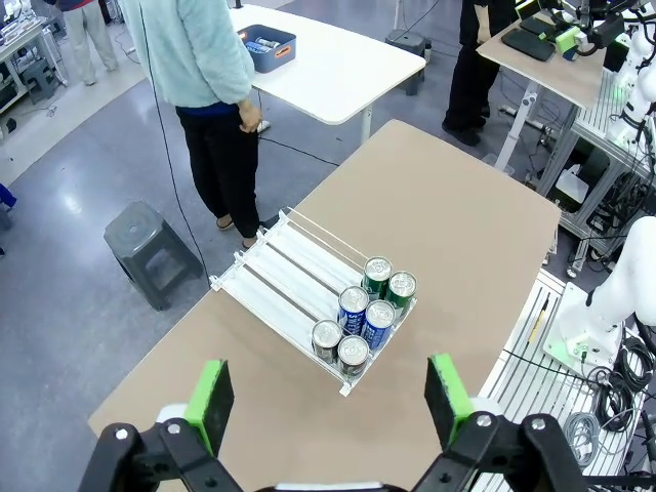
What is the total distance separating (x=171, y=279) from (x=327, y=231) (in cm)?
119.9

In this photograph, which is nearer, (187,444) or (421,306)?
(187,444)

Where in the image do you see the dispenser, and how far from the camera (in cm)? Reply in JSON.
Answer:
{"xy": [292, 269], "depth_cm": 82.2}

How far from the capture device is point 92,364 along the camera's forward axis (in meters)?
1.537

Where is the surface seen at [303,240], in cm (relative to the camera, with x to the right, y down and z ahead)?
(-6.0, -2.0, 86.1)

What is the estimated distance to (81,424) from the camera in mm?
1360

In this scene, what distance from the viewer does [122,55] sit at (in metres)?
3.246

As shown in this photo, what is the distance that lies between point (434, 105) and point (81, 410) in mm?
3038

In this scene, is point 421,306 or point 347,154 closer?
point 421,306

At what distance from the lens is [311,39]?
1437 millimetres

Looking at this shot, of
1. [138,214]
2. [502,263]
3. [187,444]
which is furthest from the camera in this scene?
[138,214]

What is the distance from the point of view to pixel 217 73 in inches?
37.80

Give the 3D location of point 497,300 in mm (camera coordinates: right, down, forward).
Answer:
(383, 118, 781)

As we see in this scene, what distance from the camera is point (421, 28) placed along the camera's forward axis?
11.156 feet

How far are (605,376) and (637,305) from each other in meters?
0.347

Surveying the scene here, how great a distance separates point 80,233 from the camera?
1.976m

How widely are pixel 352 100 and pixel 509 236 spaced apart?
0.677m

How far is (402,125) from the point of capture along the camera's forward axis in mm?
1101
